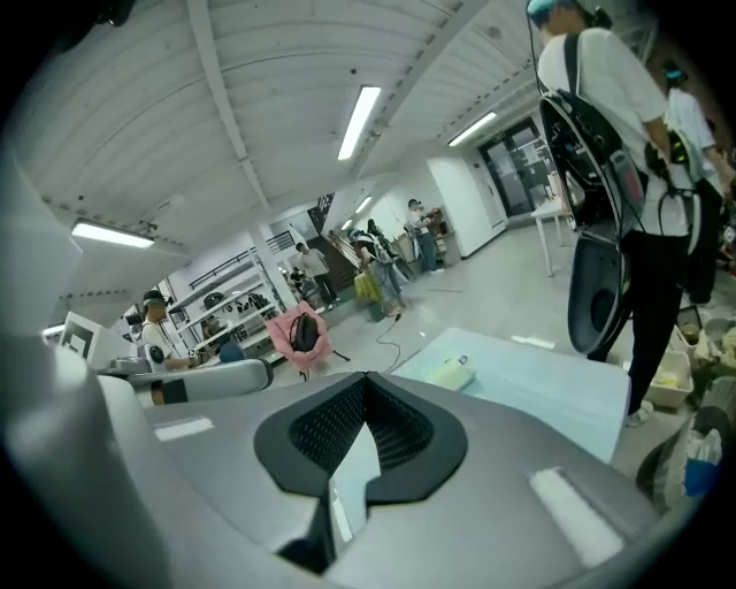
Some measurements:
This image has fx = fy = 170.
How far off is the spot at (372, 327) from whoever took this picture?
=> 272.9 cm.
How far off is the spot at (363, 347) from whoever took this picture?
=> 227.0 cm.
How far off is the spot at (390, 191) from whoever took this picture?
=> 455.8 cm.
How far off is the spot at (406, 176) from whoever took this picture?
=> 384.0 cm.
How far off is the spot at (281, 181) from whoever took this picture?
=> 265.3 cm.
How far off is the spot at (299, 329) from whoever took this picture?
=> 187.3 cm.
